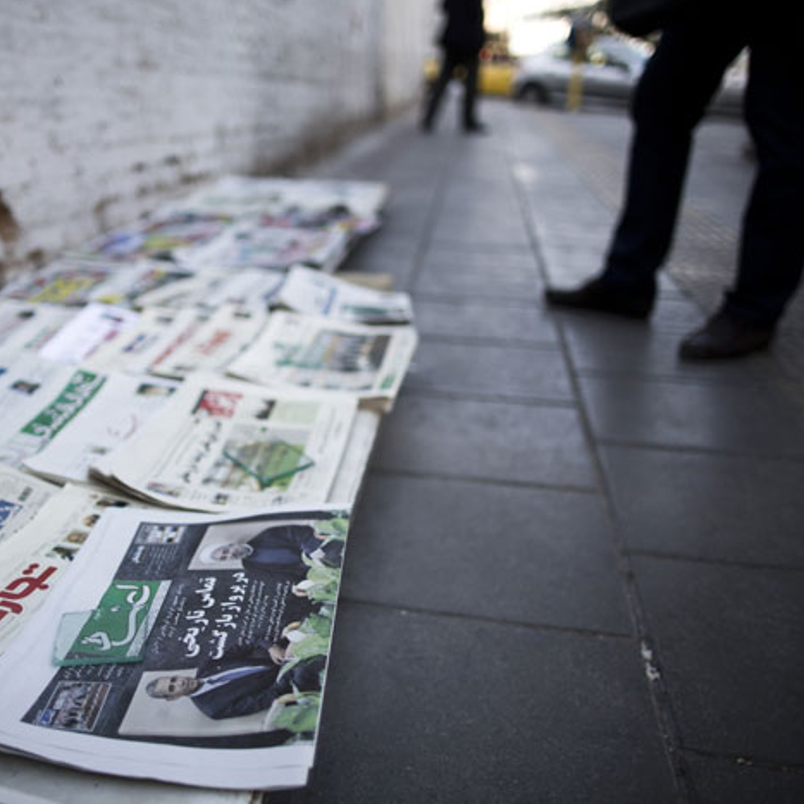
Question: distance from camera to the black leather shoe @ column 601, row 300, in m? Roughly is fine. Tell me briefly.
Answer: The range from the camera to the black leather shoe @ column 601, row 300 is 2.10 m.

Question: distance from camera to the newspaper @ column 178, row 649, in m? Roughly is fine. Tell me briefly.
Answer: The range from the camera to the newspaper @ column 178, row 649 is 0.90 m.

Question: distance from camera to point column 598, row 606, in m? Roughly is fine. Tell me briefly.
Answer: The range from the camera to point column 598, row 606 is 1.11 m.

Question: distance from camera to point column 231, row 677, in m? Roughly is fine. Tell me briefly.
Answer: The range from the camera to point column 231, row 677 is 0.87 m.

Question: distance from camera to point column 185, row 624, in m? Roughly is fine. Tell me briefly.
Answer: The range from the camera to point column 185, row 624 is 0.94 m.

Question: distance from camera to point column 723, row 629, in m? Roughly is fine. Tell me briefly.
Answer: The range from the camera to point column 723, row 629 is 1.07 m.

